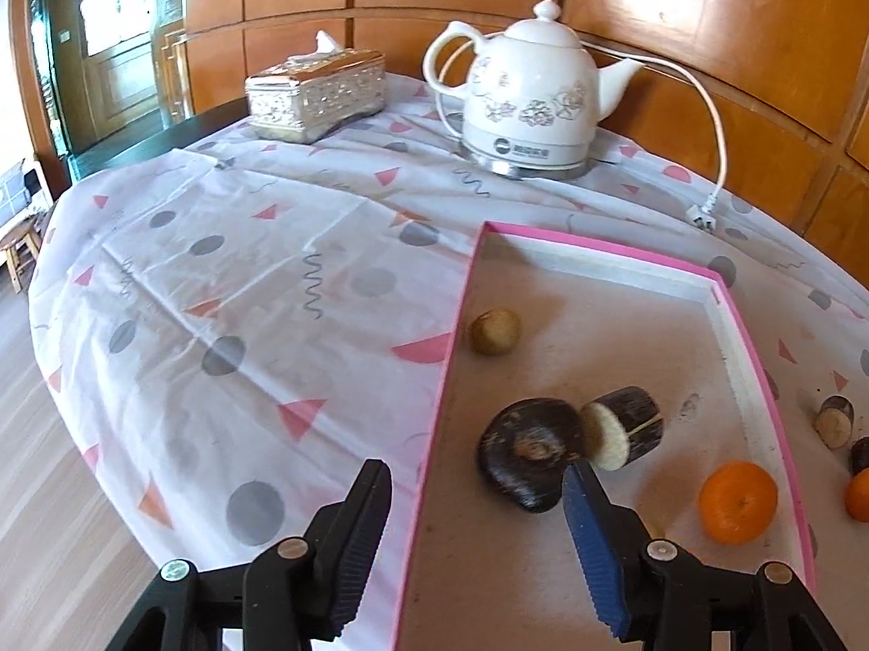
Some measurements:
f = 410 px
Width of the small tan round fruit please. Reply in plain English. Best guess: 29 millimeters.
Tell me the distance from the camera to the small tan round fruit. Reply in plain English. Approximately 218 millimeters.
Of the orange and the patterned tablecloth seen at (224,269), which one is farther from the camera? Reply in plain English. That would be the patterned tablecloth.
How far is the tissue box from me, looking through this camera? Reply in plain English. 398 millimeters from the camera.
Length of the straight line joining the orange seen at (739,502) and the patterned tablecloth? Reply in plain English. Around 354 millimeters.
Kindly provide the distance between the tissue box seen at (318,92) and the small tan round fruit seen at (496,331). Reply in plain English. I'd say 413 millimeters.
